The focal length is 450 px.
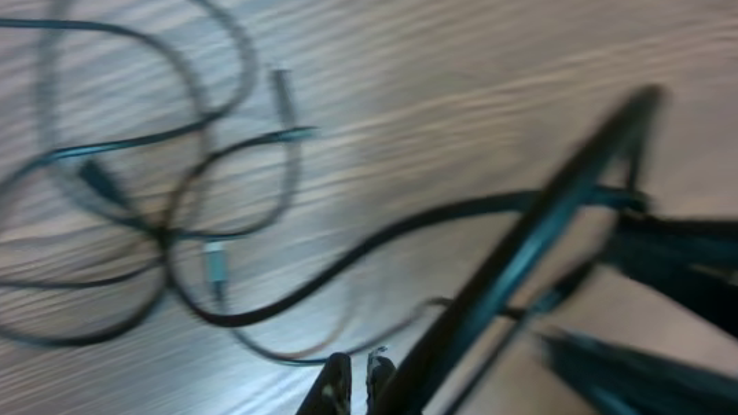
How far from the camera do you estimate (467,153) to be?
14.70 inches

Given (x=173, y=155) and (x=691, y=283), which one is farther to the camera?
(x=173, y=155)

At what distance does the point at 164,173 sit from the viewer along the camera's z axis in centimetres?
29.9

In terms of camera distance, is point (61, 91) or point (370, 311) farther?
point (370, 311)

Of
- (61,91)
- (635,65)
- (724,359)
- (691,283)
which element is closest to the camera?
(691,283)

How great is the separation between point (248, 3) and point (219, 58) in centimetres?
4.2

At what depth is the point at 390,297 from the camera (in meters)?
0.368

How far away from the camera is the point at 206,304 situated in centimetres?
31.9

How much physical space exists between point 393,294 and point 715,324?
0.849 ft

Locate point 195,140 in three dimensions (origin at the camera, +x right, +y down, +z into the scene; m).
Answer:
(-0.117, -0.045, 0.303)

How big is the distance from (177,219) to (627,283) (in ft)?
1.416

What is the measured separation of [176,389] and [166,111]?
19.7cm

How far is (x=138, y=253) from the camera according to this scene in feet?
0.982

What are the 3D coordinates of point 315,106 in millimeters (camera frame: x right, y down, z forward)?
(-39, -73, 326)

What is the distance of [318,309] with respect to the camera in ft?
1.142

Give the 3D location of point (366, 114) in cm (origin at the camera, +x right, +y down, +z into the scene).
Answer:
(-0.2, -7.0, 34.0)

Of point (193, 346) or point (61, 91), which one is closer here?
point (61, 91)

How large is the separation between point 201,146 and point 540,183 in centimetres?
28.7

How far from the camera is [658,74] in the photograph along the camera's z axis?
43.2cm

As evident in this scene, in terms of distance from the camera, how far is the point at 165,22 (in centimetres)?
28.7

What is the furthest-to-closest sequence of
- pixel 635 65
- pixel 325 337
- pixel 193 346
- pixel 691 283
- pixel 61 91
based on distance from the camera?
pixel 635 65, pixel 325 337, pixel 193 346, pixel 61 91, pixel 691 283

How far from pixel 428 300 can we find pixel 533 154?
0.520ft

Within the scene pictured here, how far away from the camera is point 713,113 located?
464 millimetres
